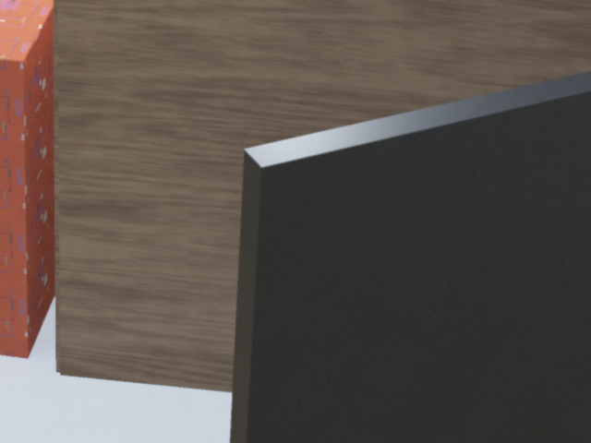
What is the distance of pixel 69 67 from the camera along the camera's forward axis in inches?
63.59

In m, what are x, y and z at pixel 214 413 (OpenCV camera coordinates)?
(-0.068, 0.163, 1.746)

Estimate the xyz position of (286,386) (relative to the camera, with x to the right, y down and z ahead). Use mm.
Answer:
(-5, 94, 1174)

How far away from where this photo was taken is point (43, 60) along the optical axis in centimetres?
171.0

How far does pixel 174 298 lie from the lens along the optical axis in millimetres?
1724

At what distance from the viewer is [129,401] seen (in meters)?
1.753

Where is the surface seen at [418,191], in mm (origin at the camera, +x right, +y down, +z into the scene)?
(69, -17, 1146)

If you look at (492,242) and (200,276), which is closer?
(492,242)

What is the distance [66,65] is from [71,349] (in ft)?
0.905

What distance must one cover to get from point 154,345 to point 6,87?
0.261 meters

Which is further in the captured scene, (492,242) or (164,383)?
(164,383)

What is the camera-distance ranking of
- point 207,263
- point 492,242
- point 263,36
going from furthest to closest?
point 207,263 → point 263,36 → point 492,242

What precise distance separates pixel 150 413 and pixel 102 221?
175 mm

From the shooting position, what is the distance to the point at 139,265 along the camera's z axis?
5.609 ft

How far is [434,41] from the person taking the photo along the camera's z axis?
1573mm

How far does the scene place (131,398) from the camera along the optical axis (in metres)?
1.758

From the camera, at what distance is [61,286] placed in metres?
1.729

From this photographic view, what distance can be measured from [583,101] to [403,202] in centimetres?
12.3

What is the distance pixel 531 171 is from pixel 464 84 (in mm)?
416

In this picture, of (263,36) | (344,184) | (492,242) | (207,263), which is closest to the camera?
(344,184)

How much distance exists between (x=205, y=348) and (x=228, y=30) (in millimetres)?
304

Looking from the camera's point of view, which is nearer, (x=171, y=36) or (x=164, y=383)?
(x=171, y=36)

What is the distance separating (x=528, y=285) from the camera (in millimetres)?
1230
